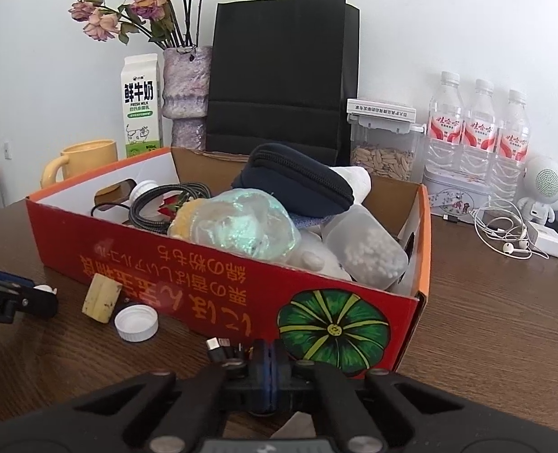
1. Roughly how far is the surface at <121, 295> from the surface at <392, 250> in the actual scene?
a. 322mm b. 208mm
b
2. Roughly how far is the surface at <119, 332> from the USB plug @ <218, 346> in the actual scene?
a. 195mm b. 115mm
b
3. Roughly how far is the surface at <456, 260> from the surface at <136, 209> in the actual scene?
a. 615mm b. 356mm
b
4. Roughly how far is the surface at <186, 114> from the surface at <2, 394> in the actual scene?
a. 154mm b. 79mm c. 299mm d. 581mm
d
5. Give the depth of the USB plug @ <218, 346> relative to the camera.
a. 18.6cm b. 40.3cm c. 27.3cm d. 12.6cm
d
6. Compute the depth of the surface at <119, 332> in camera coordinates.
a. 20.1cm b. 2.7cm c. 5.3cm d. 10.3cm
a
